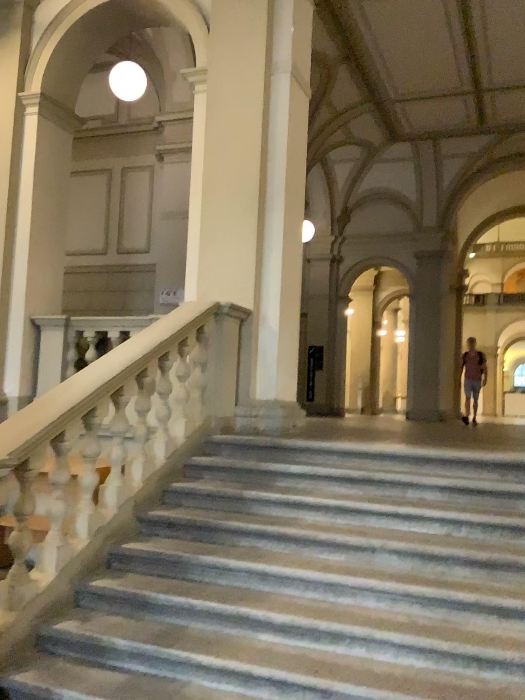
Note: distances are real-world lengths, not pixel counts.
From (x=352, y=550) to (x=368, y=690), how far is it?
967mm

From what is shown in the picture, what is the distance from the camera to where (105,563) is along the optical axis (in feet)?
13.0

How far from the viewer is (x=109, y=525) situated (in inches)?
163

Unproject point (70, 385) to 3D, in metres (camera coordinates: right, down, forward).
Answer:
(-1.07, 0.20, 3.87)

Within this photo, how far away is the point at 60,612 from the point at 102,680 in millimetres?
560

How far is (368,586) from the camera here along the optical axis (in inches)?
140

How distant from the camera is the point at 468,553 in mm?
3733

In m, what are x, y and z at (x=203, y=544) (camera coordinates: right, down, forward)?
(-0.34, 1.13, 4.03)

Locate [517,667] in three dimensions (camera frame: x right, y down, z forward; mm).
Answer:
(1094, 1362, 2985)

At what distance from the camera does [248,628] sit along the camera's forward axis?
3390 millimetres

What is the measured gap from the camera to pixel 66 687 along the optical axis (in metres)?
3.12

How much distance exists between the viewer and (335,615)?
11.1 feet

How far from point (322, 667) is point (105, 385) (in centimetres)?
194

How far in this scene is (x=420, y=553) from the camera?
3789mm

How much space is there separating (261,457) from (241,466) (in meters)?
0.19

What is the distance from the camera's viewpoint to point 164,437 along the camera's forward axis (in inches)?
188
